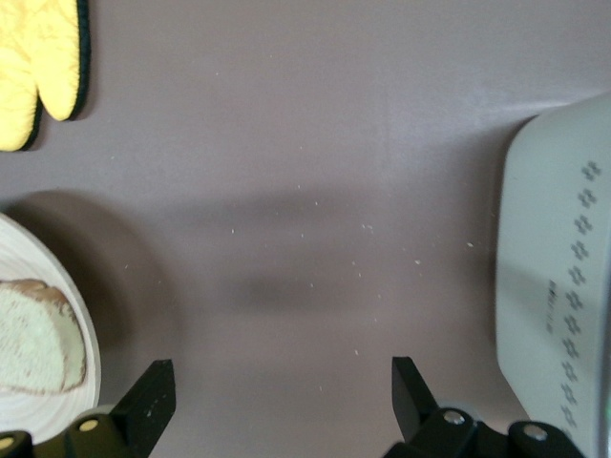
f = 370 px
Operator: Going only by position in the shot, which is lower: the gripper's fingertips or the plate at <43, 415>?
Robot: the plate at <43, 415>
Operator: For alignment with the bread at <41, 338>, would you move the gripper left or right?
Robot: left
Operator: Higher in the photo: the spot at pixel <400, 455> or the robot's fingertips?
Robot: the robot's fingertips
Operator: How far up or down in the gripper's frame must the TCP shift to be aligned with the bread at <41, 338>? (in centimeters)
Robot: down by 7.1 cm
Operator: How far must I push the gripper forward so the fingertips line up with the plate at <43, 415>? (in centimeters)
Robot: 23.7 cm
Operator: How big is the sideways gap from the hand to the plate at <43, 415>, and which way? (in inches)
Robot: left by 11.3 in
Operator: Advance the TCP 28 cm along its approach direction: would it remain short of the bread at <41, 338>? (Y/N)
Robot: N
